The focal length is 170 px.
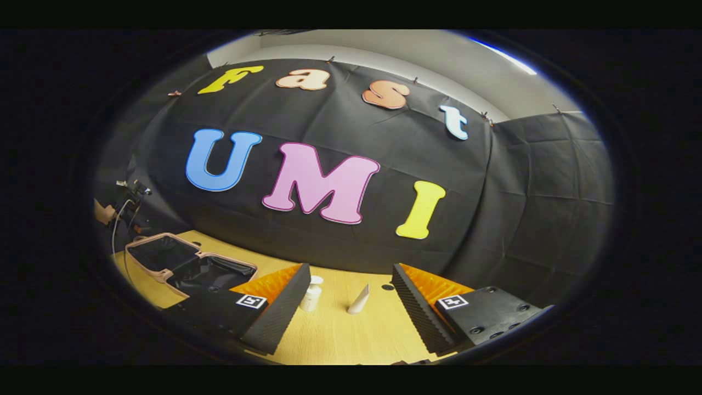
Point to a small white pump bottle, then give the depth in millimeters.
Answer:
(311, 293), 372 millimeters

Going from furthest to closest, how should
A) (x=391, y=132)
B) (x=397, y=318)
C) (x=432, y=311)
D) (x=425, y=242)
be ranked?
1. (x=425, y=242)
2. (x=391, y=132)
3. (x=397, y=318)
4. (x=432, y=311)

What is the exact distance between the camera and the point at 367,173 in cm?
56.5

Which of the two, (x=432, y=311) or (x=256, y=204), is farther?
(x=256, y=204)

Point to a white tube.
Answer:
(359, 299)

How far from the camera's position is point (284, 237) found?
0.597m

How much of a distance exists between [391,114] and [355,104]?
0.148 metres

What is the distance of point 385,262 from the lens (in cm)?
69.5

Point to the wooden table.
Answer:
(340, 334)

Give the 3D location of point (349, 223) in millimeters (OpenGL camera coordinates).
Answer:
(-8, -51, -608)

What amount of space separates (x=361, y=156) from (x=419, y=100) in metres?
0.446

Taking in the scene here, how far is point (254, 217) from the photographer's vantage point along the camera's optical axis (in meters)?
0.553

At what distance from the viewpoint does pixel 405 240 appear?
671 mm

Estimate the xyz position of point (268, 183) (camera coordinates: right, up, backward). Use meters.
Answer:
(-0.290, 0.108, -0.520)

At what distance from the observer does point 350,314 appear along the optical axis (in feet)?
1.379

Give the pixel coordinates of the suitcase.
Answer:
[181,263]

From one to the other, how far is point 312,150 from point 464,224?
81.8 cm

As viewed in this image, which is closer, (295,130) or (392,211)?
(295,130)

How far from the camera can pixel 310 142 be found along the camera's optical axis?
507mm

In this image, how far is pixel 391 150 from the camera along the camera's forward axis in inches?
22.07

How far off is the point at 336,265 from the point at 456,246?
64.2 centimetres
